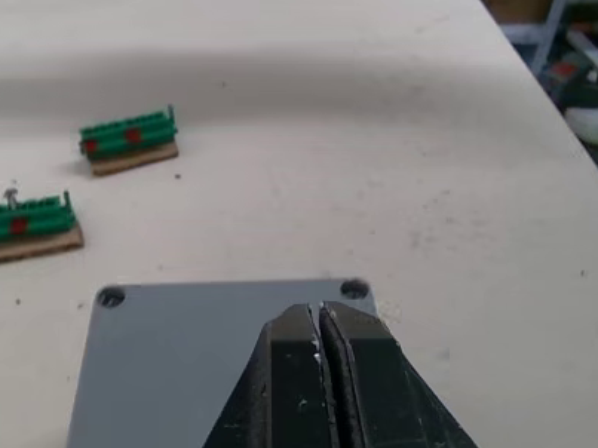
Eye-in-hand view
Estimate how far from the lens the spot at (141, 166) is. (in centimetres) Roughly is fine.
I'd say 29 centimetres.
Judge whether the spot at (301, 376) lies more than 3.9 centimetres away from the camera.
Yep
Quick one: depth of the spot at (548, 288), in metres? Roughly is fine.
That's 0.25 metres.
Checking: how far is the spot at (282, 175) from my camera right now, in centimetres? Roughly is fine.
About 29 centimetres.
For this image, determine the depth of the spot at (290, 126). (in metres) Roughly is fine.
It's roughly 0.32 metres from the lens.
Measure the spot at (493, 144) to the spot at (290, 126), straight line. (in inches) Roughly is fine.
They're about 4 inches apart.
